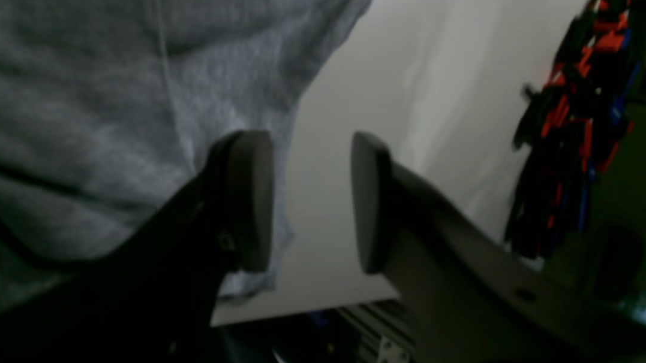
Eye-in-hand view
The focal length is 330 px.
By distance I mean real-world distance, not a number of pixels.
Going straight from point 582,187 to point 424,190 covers 23.2 in.
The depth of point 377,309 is 24.6 in.
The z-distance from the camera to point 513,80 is 17.0 in.
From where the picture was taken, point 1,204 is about 5.2 in away.
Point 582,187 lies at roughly 20.9 in from the camera.
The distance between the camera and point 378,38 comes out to 10.2 in.
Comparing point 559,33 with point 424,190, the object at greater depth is point 559,33.
